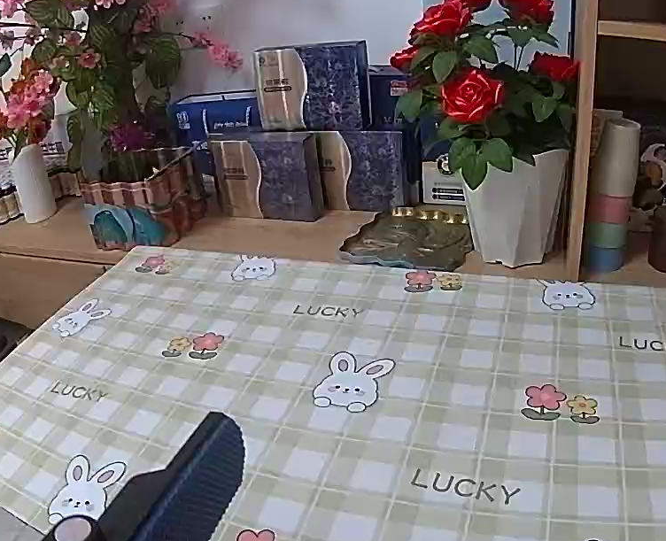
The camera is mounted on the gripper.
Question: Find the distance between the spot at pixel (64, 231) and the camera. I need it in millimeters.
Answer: 1222 millimeters

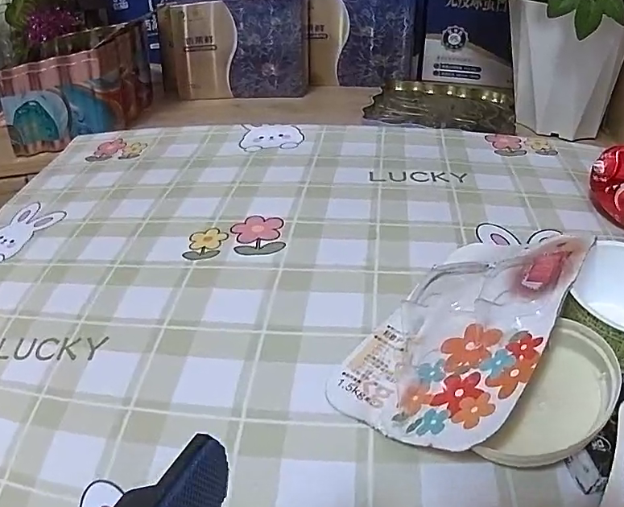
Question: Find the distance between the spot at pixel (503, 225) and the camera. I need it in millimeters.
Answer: 377 millimeters

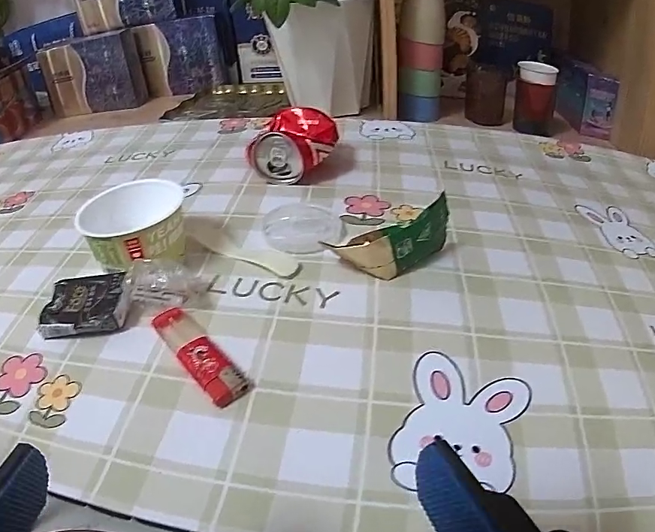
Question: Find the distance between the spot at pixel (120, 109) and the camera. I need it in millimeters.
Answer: 832 millimeters

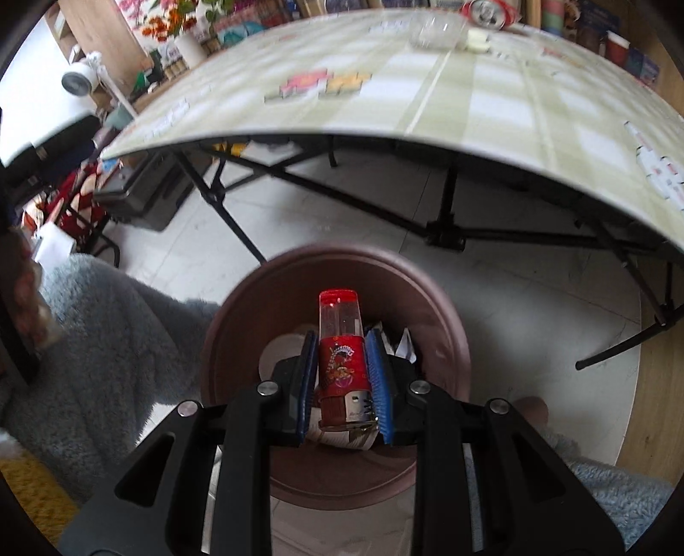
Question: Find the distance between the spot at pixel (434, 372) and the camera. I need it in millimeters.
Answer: 275 millimeters

